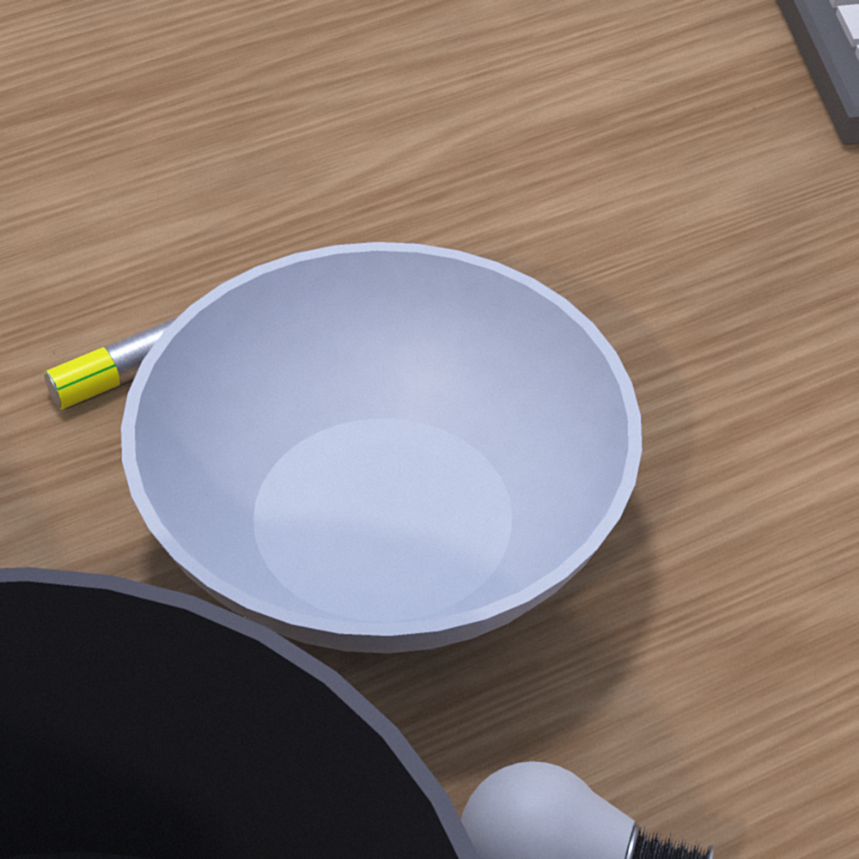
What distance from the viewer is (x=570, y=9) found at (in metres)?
0.59

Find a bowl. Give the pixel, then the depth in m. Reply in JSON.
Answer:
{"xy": [381, 444], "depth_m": 0.470}

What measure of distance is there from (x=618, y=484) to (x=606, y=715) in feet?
0.17

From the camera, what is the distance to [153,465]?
432 millimetres

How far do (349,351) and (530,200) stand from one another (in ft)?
0.29

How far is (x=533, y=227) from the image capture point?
528 millimetres

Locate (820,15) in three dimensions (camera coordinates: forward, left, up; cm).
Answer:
(57.0, -11.7, 12.4)

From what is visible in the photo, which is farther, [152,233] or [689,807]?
[152,233]

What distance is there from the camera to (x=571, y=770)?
0.41 m

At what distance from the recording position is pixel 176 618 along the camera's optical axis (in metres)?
0.33

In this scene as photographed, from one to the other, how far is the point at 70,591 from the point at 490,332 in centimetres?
16.7

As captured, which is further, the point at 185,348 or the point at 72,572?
the point at 185,348

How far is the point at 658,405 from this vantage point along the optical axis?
0.48m

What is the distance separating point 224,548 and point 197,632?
11.1 centimetres

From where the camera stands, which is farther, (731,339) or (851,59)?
(851,59)

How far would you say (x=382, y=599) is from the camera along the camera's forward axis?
43.9 centimetres

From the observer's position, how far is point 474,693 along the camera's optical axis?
0.43 m

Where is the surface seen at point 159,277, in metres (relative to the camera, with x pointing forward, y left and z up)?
(0.513, 0.073, 0.041)
